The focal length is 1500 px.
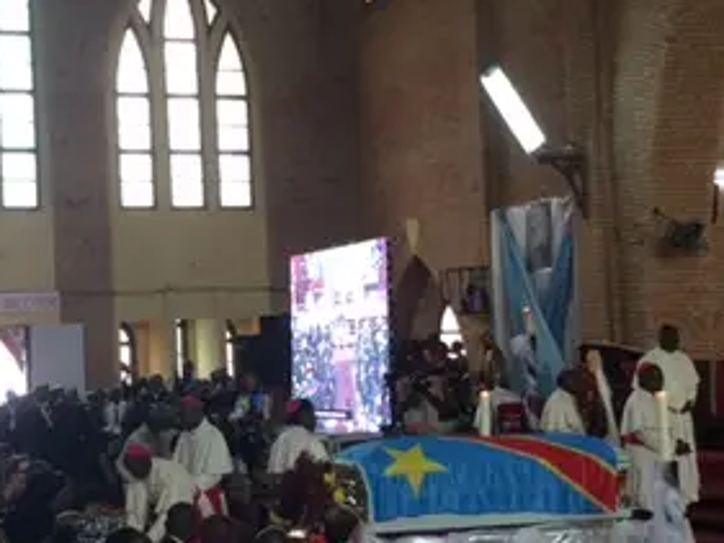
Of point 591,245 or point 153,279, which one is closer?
point 591,245

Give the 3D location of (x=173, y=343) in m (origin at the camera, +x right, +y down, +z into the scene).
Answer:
(-2.70, 1.03, 21.35)

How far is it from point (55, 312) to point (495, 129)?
683 cm

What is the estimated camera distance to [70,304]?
20.7m

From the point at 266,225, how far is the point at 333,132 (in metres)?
1.72

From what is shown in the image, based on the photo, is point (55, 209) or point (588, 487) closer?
point (588, 487)

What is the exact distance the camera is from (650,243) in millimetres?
14820

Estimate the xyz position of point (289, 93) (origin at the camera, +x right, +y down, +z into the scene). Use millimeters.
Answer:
(-1072, -2621, 22198)

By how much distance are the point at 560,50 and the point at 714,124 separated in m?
2.06

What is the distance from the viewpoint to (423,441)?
27.2 ft

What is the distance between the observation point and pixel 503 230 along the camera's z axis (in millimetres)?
16710

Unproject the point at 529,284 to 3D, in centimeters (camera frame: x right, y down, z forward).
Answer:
(177, 14, 1609)

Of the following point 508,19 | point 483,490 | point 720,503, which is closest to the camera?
point 483,490

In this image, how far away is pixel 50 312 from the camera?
20.6 m

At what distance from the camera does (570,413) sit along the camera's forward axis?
10.3 meters

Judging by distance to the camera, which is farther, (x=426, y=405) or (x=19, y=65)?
(x=19, y=65)

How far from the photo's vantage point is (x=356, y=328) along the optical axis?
16724 mm

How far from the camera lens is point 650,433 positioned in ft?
28.4

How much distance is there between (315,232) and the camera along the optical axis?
2211cm

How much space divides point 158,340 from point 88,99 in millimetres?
3579

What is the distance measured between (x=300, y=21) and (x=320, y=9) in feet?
1.26

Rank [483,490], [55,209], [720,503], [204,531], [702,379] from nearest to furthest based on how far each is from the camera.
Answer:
1. [204,531]
2. [483,490]
3. [720,503]
4. [702,379]
5. [55,209]

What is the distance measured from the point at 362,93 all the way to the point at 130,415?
10.2 m
